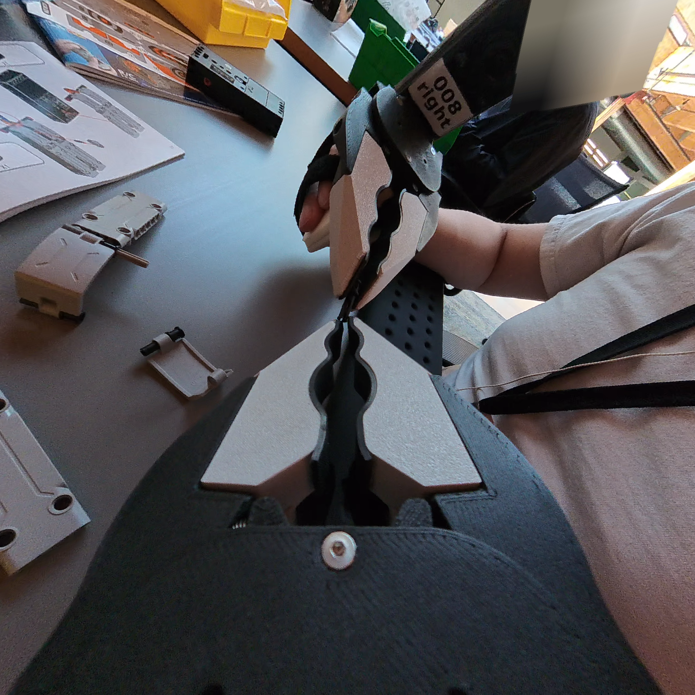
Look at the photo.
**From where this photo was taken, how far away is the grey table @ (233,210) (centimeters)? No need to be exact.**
26 cm

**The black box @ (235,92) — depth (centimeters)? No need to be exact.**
33 cm

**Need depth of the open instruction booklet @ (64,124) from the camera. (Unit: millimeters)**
207 mm

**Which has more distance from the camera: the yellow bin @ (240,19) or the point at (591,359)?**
The yellow bin @ (240,19)

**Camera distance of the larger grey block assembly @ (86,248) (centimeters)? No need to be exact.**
15 cm

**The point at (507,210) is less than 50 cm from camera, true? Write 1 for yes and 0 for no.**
0

